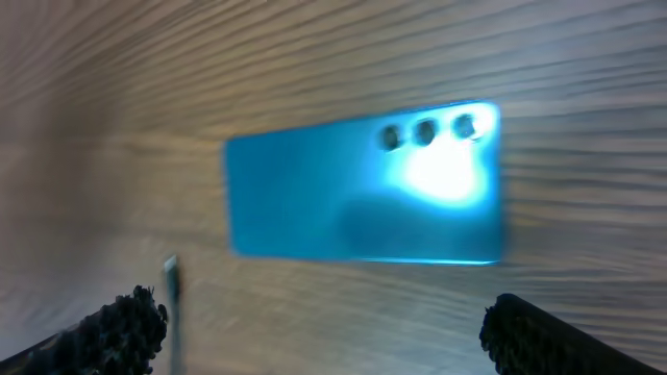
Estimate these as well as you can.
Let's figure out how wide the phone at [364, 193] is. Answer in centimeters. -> 7.4 centimeters or so.
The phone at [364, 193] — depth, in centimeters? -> It's about 17.5 centimeters away.
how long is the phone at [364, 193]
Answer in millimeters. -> 155 millimeters.
